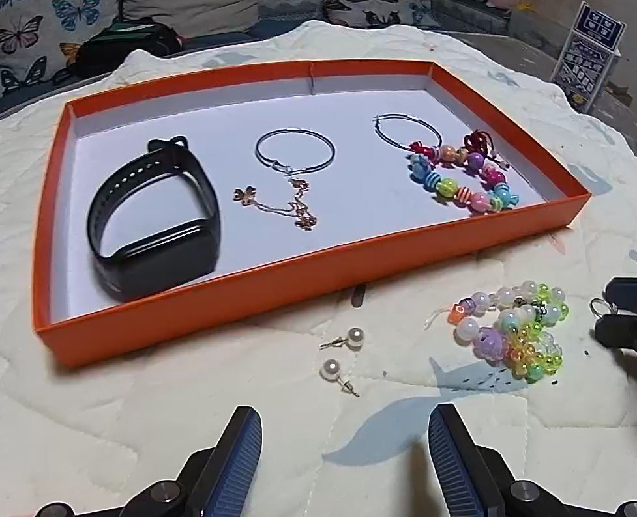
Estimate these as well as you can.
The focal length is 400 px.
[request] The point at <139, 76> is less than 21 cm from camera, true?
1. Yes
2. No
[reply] 2.
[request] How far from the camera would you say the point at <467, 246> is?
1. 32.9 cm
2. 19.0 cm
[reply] 2.
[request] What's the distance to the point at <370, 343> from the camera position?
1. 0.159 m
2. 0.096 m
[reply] 1.
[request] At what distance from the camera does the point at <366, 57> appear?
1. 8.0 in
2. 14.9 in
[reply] 2.
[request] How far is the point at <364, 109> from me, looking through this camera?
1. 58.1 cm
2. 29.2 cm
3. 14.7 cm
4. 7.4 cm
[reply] 2.
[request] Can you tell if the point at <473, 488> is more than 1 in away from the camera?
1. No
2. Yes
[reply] 2.
